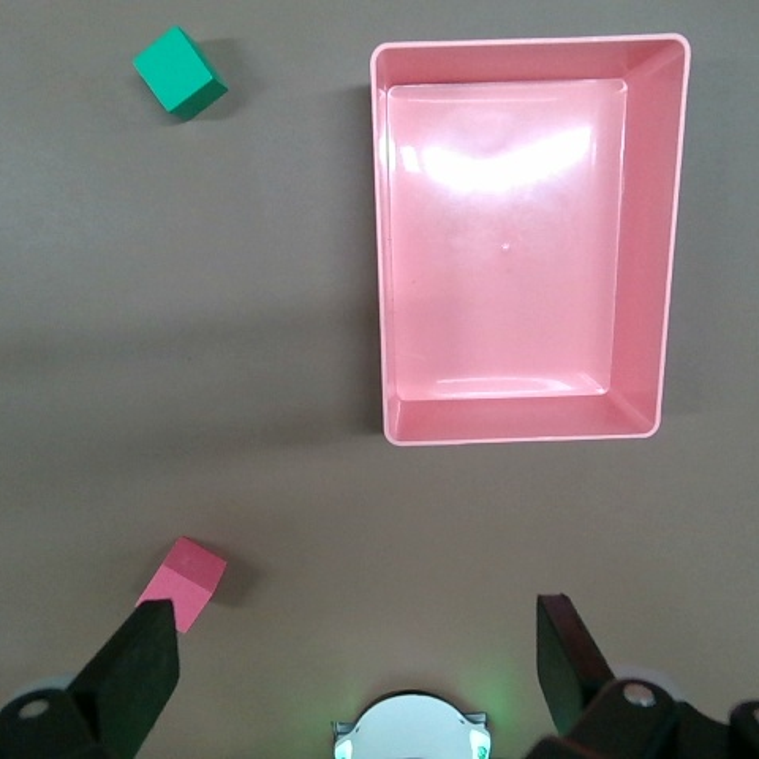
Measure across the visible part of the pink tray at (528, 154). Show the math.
True size ≈ 32.1 cm
Edges: (529, 40), (541, 439)
Size in pixels = √((541 − 529)² + (439 − 40)²) = 399 px
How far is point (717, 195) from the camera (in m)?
0.572
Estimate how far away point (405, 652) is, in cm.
71.0
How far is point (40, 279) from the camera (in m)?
0.594
